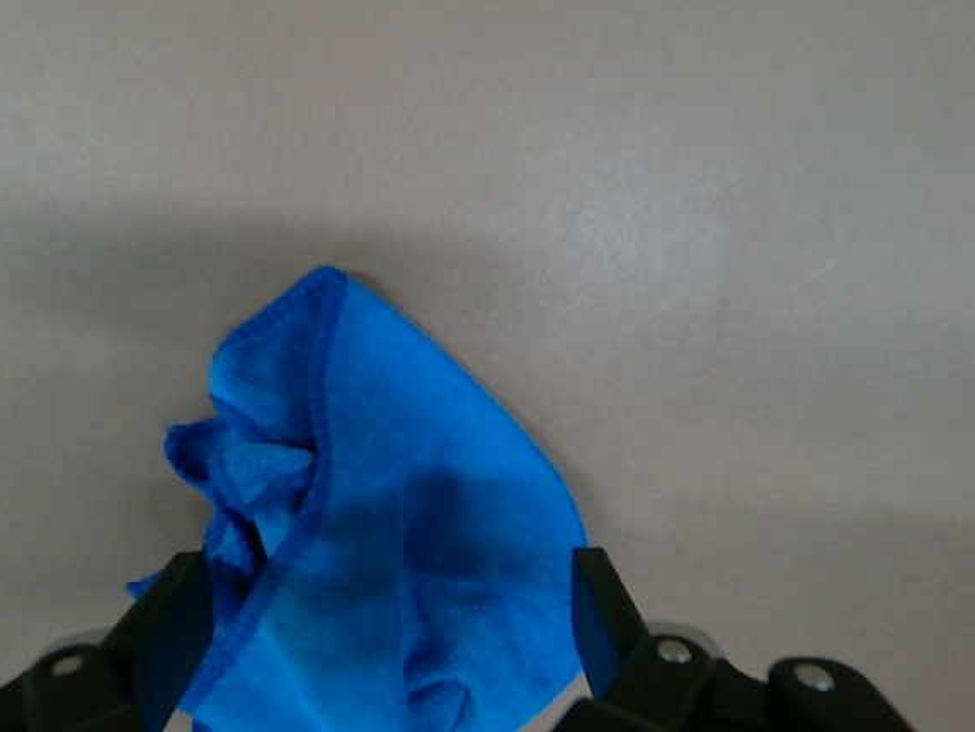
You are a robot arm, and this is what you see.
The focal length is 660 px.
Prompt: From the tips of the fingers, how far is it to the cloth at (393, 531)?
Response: 1.0 centimeters

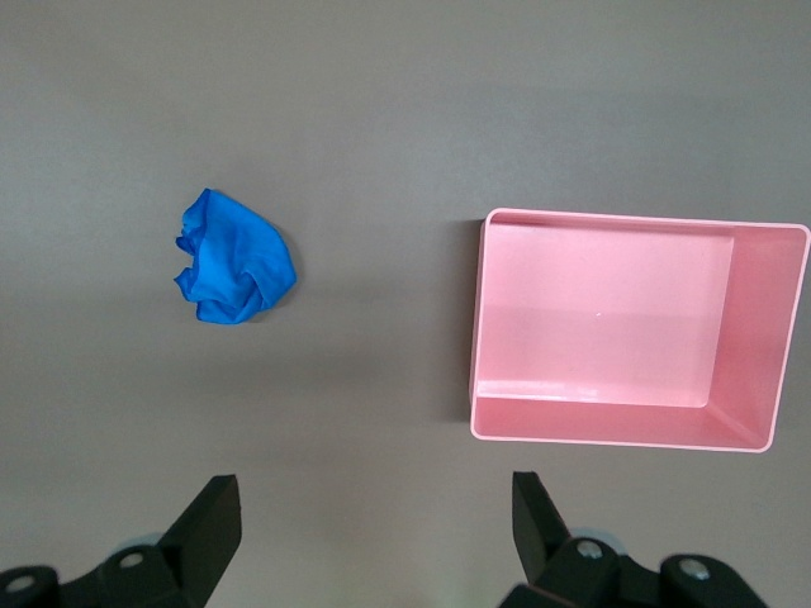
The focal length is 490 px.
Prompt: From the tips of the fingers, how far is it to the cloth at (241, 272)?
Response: 43.1 centimeters

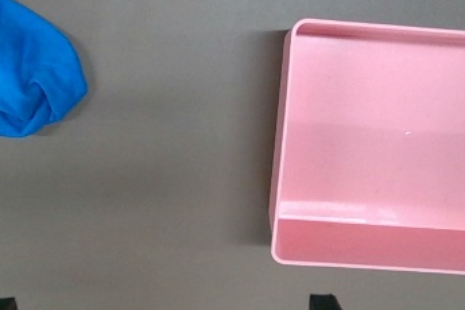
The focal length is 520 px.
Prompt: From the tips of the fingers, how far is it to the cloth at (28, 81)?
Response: 42.8 centimeters

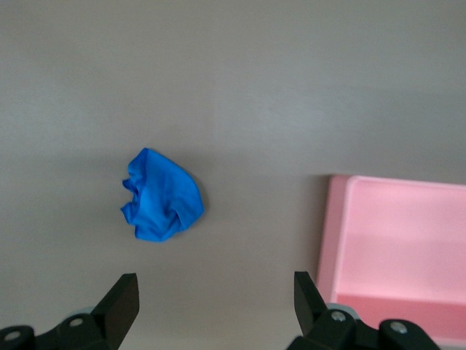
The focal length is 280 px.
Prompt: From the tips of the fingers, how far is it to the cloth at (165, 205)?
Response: 30.8 centimeters

